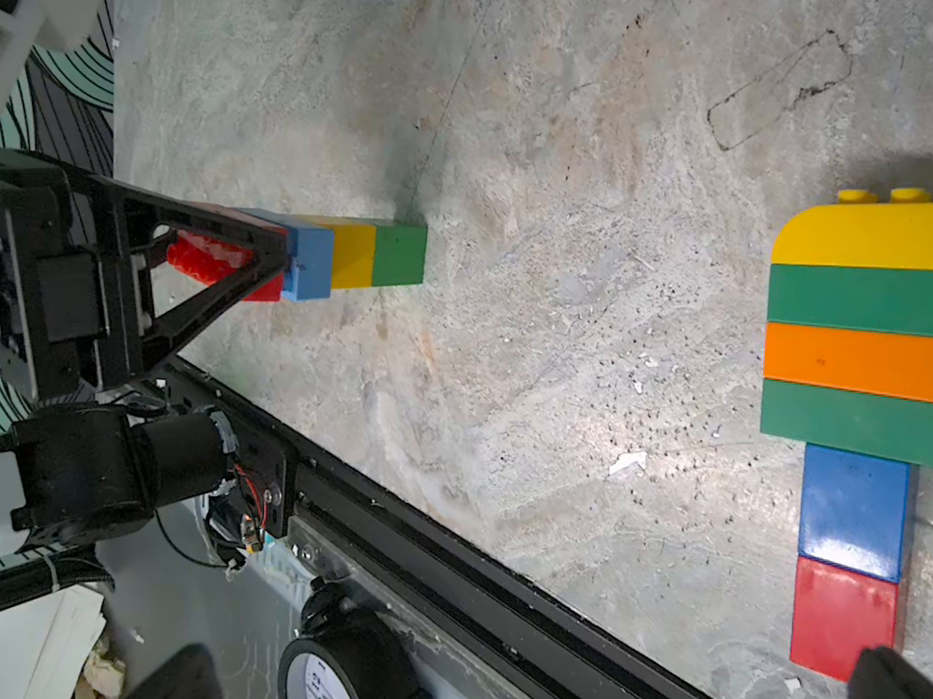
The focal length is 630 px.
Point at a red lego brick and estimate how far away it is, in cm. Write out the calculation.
Pixel: (844, 612)
Edges: (840, 680), (850, 572)
Size in pixels = sqrt((850 - 840)^2 + (680 - 572)^2) = 108 px
True size ≈ 3.7 cm
Distance = focal length * true size / size in pixels = 630 * 3.7 / 108 = 21.6 cm
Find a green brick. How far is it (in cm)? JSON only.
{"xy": [850, 420], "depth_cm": 21.2}
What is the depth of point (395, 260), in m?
0.358
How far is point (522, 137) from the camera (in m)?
0.326
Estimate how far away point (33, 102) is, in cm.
63.5
